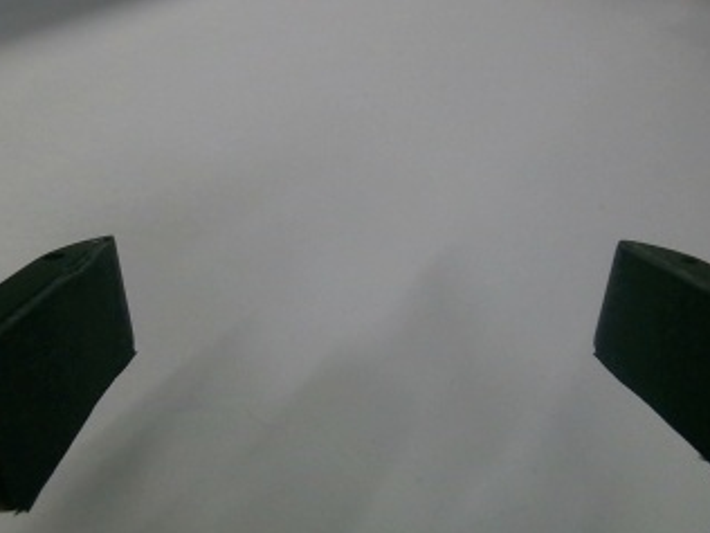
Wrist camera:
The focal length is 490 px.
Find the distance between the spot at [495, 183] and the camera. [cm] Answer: About 17.2 centimeters.
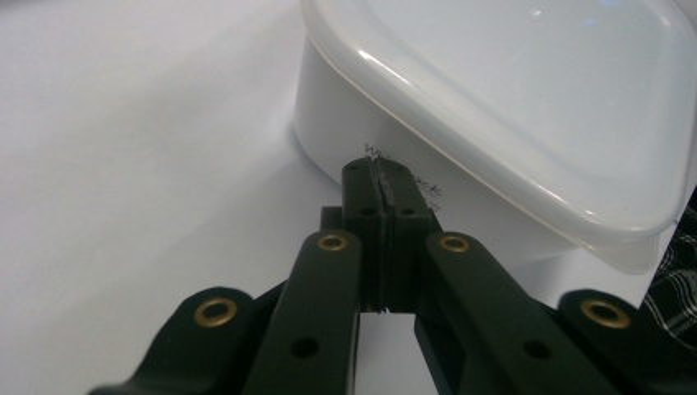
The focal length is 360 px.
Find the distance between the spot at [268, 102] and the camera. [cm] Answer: About 14.5 centimeters.
